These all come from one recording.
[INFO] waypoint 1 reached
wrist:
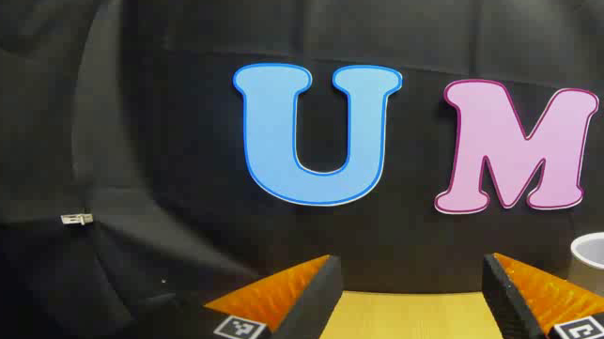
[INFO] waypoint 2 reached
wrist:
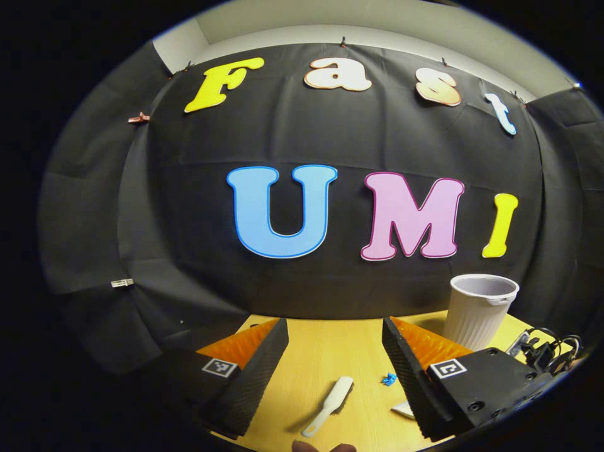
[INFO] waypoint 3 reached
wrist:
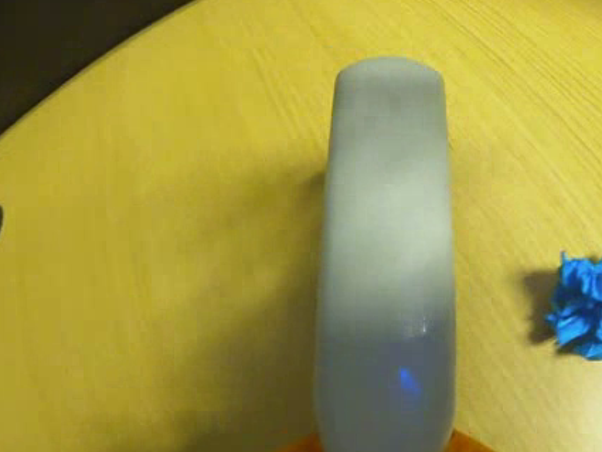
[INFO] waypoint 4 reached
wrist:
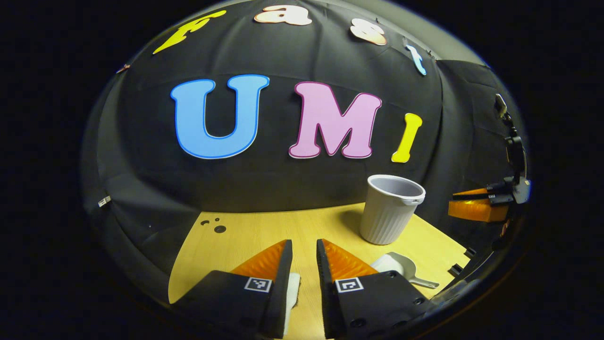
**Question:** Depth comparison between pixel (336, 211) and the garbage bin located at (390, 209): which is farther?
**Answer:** As for pixel (336, 211) and the garbage bin located at (390, 209), the farther away is pixel (336, 211).

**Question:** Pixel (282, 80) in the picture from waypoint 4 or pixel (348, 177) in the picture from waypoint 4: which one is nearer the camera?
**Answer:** Of pixel (282, 80) in the picture from waypoint 4 and pixel (348, 177) in the picture from waypoint 4, nearest the camera position is pixel (282, 80) in the picture from waypoint 4.

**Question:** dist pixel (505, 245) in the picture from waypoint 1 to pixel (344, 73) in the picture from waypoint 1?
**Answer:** The 3D distance between pixel (505, 245) in the picture from waypoint 1 and pixel (344, 73) in the picture from waypoint 1 comes to 52.4 cm.

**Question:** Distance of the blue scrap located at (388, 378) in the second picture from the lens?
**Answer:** Along the camera's viewing axis, the blue scrap located at (388, 378) in the second picture is 34.8 cm out.

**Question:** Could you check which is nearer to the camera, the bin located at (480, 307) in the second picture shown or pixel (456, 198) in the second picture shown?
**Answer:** Looking at the bin located at (480, 307) in the second picture shown and pixel (456, 198) in the second picture shown, the camera sits closer to the bin located at (480, 307) in the second picture shown.

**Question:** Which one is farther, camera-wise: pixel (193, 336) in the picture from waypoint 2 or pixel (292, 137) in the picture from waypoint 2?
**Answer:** Depth comparison of pixel (193, 336) in the picture from waypoint 2 and pixel (292, 137) in the picture from waypoint 2: the farther is pixel (193, 336) in the picture from waypoint 2.

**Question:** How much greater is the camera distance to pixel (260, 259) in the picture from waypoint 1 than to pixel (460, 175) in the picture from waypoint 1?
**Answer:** The distance from the camera to pixel (260, 259) in the picture from waypoint 1 exceeds that to pixel (460, 175) in the picture from waypoint 1 by 18.1 cm.

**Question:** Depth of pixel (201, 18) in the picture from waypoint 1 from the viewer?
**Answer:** Relative to the camera, pixel (201, 18) in the picture from waypoint 1 sits at a depth of 54.0 cm.

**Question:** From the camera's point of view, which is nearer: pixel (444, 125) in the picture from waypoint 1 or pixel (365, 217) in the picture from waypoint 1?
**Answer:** From the camera's viewpoint, the closer of pixel (444, 125) in the picture from waypoint 1 and pixel (365, 217) in the picture from waypoint 1 is pixel (444, 125) in the picture from waypoint 1.

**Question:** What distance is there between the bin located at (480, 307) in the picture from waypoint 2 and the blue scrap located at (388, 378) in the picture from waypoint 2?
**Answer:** The distance separating the bin located at (480, 307) in the picture from waypoint 2 and the blue scrap located at (388, 378) in the picture from waypoint 2 is roughly 32.2 cm.

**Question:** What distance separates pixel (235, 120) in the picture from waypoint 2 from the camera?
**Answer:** The distance from the camera to pixel (235, 120) in the picture from waypoint 2 comes out to 52.5 cm.

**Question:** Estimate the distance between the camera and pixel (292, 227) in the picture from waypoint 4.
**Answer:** Judging by eye, pixel (292, 227) in the picture from waypoint 4 is 55.9 cm from the camera.

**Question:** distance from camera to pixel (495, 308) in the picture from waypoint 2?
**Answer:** Pixel (495, 308) in the picture from waypoint 2 is at a depth of 26.7 cm.

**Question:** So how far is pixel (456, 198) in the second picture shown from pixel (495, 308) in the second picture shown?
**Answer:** The estimated distance from pixel (495, 308) in the second picture shown to pixel (456, 198) in the second picture shown is 39.1 cm.

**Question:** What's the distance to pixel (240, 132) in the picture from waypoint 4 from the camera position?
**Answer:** Judging by eye, pixel (240, 132) in the picture from waypoint 4 is 39.9 cm from the camera.

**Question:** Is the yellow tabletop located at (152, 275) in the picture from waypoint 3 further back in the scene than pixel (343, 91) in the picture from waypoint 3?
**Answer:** yep

